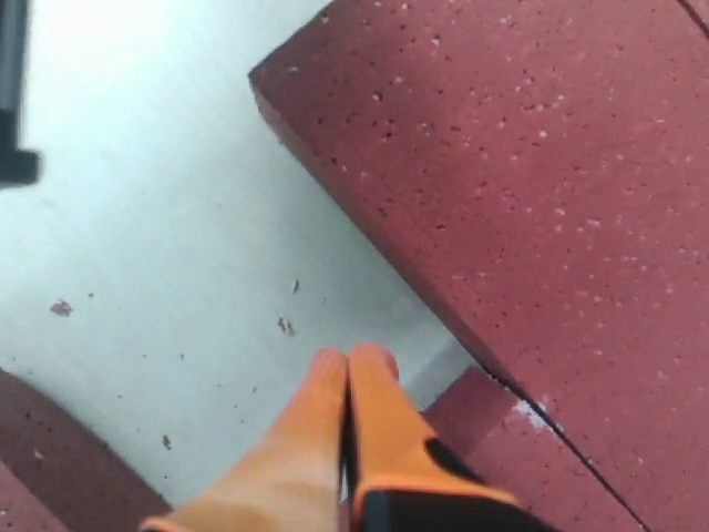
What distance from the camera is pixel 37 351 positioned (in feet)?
0.644

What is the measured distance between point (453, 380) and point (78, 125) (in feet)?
0.550

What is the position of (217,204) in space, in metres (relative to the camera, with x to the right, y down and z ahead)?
(-0.050, -0.014, 0.203)

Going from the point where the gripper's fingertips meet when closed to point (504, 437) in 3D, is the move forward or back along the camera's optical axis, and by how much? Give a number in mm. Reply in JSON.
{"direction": "forward", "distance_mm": 44}

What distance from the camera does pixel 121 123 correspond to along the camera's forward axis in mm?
199

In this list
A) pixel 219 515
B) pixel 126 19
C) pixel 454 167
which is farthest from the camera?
pixel 126 19

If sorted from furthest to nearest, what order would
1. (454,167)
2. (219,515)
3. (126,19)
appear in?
1. (126,19)
2. (454,167)
3. (219,515)

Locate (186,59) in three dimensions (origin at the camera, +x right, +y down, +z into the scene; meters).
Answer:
(-0.061, -0.067, 0.201)

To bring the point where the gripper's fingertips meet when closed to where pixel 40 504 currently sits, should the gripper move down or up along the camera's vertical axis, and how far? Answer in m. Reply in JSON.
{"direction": "down", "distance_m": 0.039}

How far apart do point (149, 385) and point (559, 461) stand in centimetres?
14.2

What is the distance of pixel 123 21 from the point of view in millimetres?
198

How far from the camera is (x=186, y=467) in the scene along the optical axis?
0.664ft

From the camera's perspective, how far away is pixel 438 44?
165mm

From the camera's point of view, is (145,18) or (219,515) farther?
(145,18)

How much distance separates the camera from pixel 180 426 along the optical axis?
0.202 meters

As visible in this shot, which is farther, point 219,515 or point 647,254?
point 647,254

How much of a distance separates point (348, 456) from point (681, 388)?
124mm

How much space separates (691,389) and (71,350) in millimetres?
208

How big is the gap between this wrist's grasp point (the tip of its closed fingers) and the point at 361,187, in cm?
6.4

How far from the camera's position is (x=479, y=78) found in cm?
16.6

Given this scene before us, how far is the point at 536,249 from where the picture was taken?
0.548 ft

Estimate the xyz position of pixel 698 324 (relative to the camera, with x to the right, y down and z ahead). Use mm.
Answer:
(108, 25, 172)

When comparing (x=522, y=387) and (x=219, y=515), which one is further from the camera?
(x=522, y=387)

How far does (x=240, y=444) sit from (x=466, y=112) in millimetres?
143

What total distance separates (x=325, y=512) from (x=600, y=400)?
5.29 inches

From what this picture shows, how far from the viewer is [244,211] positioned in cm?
20.4

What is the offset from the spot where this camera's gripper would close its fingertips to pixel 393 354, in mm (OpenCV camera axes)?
(16, 11, 90)
